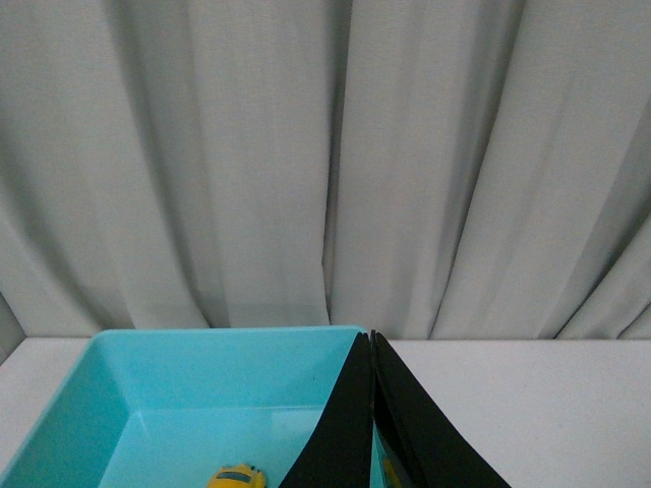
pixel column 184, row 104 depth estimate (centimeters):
33.4
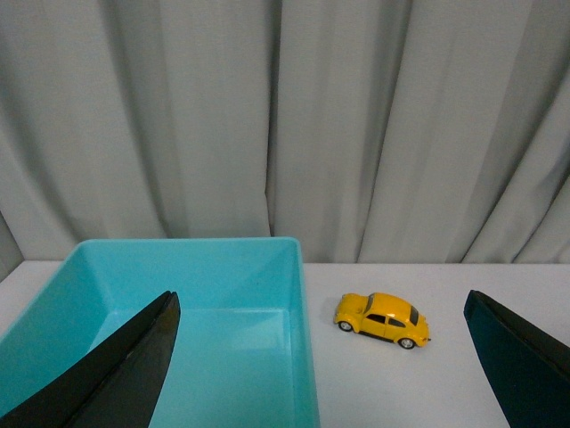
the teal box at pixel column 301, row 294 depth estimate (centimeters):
32.1
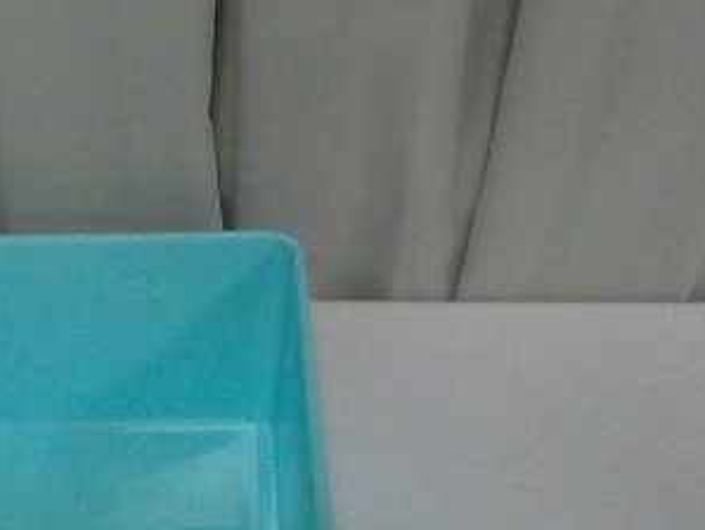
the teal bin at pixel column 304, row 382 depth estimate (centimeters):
33.0
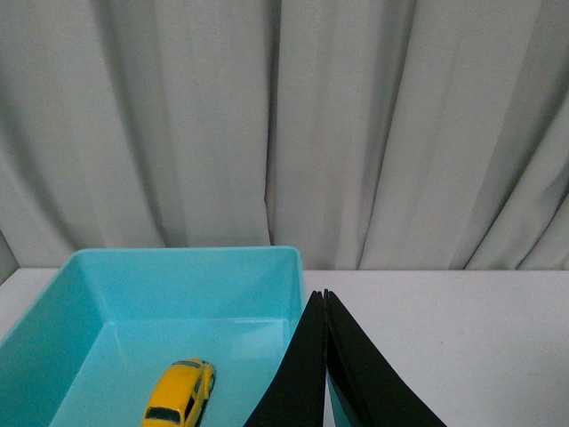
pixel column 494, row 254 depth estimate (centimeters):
49.4
